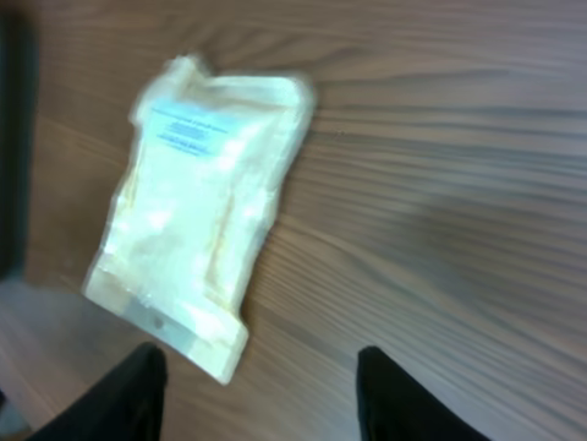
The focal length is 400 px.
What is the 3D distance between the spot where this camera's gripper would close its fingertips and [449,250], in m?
0.17

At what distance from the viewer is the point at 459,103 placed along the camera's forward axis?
0.22 meters

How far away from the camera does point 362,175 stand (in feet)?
0.82

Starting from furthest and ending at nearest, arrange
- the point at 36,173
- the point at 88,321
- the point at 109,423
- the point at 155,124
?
the point at 36,173, the point at 88,321, the point at 155,124, the point at 109,423

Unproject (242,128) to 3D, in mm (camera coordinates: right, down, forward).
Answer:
(-33, -60, 258)

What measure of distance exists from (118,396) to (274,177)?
20.9 centimetres

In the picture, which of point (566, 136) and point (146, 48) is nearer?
point (566, 136)

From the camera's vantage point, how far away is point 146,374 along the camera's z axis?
7.9 cm

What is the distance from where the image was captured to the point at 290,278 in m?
0.28

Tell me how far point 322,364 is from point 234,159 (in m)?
0.15

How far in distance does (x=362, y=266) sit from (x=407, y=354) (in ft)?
0.20

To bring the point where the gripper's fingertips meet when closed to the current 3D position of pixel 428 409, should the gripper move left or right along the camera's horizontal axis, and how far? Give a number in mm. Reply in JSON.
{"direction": "right", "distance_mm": 27}

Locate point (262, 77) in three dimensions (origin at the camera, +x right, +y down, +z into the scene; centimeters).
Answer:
(-2.1, -9.6, 26.7)

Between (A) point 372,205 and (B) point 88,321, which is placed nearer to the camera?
(A) point 372,205

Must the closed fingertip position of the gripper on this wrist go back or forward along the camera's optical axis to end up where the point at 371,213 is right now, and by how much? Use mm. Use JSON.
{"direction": "forward", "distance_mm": 155}

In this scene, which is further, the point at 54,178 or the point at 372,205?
the point at 54,178

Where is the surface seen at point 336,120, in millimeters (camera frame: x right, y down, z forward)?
(27, -64, 255)

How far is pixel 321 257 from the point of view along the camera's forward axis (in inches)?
10.65

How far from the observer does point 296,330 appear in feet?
0.94

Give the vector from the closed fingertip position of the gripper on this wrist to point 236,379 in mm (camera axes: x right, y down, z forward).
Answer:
(-41, 94, 225)

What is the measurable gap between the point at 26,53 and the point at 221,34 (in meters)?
0.27

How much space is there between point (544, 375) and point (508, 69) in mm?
158

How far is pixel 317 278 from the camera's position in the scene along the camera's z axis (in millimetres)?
274

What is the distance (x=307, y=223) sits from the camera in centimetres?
27.3

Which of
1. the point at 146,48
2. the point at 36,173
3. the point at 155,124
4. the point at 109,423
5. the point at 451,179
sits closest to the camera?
the point at 109,423

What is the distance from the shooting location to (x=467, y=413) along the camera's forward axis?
0.23 metres

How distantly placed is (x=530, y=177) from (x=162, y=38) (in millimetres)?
290
